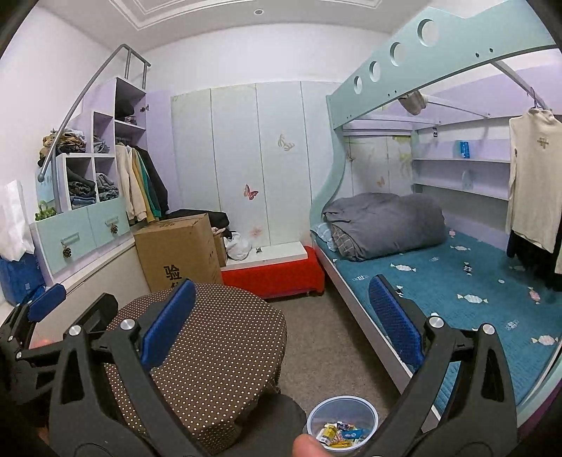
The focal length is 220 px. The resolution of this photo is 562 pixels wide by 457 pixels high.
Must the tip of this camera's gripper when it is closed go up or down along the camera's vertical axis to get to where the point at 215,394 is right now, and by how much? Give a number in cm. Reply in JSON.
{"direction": "down", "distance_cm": 28.8}

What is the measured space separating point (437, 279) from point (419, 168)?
4.413ft

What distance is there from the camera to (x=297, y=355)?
43.63 inches

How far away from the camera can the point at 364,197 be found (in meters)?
1.79

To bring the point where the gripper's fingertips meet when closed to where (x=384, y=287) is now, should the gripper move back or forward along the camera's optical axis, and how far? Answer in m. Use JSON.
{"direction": "back", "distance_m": 0.035}

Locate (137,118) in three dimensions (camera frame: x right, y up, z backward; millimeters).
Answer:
(-1318, 891, -1499)

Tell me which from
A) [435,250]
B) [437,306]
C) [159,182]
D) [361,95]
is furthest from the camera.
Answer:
[159,182]

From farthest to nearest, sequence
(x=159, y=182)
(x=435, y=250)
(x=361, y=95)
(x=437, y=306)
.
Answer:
(x=159, y=182) > (x=435, y=250) > (x=361, y=95) > (x=437, y=306)

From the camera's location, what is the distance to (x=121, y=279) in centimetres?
92.6

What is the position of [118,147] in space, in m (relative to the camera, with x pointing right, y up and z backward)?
(-1.148, 0.483, -1.137)

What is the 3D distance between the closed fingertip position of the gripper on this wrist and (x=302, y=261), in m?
1.55

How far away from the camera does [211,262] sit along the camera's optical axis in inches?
52.39

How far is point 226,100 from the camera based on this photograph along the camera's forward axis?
5.432ft

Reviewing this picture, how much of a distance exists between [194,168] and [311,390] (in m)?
1.83

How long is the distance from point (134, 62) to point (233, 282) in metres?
2.39

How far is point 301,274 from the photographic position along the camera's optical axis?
1.65 metres

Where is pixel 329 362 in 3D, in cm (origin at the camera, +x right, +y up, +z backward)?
(27.4, -83.6, -101.9)

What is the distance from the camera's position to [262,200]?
1870mm

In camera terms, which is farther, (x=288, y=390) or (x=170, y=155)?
(x=170, y=155)

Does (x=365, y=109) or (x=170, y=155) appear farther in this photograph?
(x=170, y=155)

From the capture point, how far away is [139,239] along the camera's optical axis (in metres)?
1.10

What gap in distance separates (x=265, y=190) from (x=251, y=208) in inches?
7.83

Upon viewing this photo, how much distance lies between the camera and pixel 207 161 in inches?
68.76

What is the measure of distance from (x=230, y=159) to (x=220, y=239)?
68.3 cm

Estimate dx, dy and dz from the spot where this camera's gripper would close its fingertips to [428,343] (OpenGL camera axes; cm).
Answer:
(5.3, -1.1, 7.3)

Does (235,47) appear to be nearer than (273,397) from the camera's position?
No

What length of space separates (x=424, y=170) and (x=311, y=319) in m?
1.72
